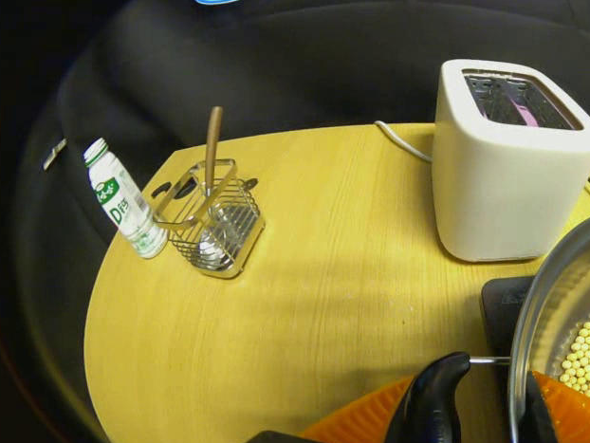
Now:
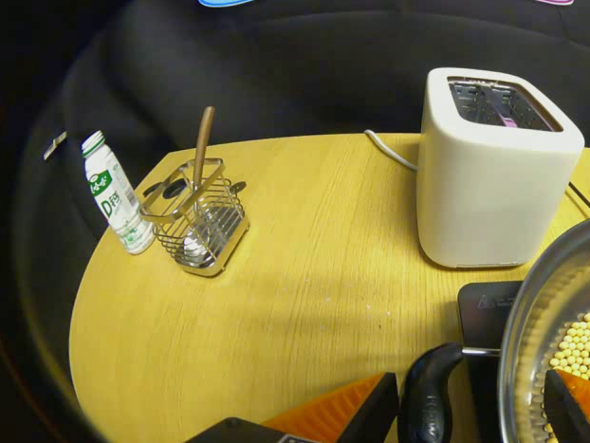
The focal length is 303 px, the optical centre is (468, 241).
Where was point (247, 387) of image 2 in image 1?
[274, 391]
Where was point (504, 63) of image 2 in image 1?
[514, 51]
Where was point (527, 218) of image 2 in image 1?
[547, 214]
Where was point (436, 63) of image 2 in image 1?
[447, 53]
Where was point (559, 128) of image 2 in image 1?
[577, 124]
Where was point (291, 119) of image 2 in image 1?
[299, 113]
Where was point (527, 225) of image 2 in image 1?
[547, 220]
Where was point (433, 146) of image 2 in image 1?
[452, 143]
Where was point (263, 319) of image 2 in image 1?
[285, 319]
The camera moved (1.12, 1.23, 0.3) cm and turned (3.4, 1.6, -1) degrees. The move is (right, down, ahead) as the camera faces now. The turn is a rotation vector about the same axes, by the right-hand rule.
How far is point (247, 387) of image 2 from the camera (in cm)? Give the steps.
Match in image 1: (274, 391)
Lens distortion: too large to triangulate
Depth by eye ≈ 18.6 cm
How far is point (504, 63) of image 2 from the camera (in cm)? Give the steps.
Match in image 1: (514, 51)
Lens distortion: too large to triangulate
Depth by eye ≈ 51.4 cm
